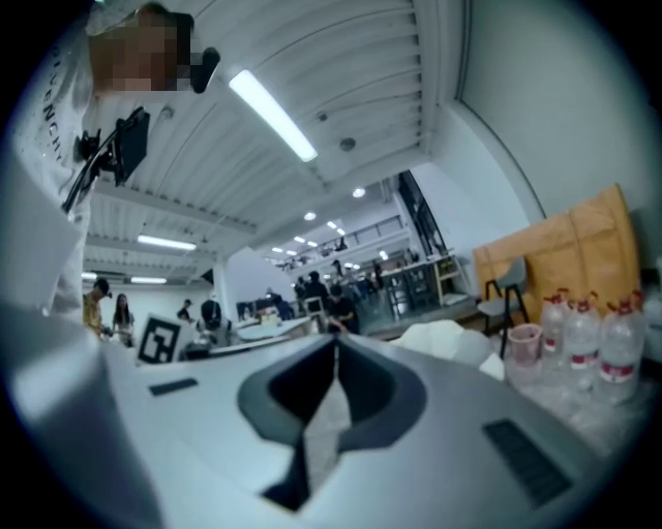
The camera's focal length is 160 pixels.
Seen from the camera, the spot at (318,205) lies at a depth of 281 cm.
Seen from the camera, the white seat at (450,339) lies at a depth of 81 cm.
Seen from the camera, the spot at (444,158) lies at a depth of 174 cm.
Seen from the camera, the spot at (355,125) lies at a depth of 160 cm.
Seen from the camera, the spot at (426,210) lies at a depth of 436 cm.
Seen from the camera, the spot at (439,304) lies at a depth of 223 cm.
